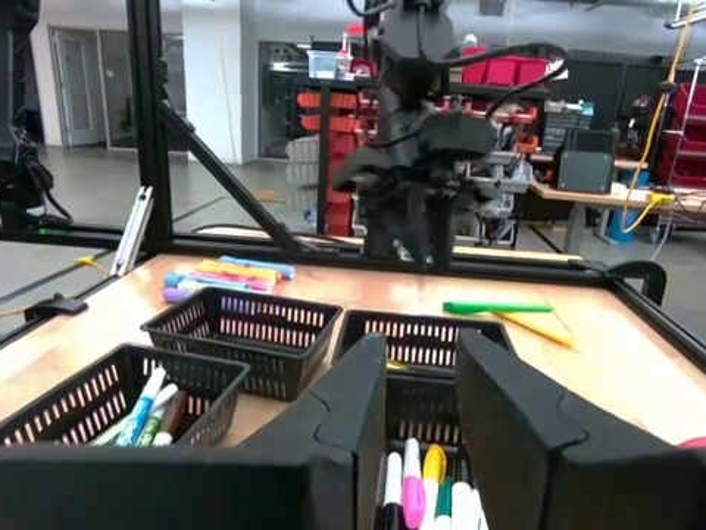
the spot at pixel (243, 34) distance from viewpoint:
423 cm
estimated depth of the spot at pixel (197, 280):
63 cm
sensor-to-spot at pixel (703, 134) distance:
291 cm
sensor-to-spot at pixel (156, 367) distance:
38 cm
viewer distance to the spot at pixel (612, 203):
194 cm
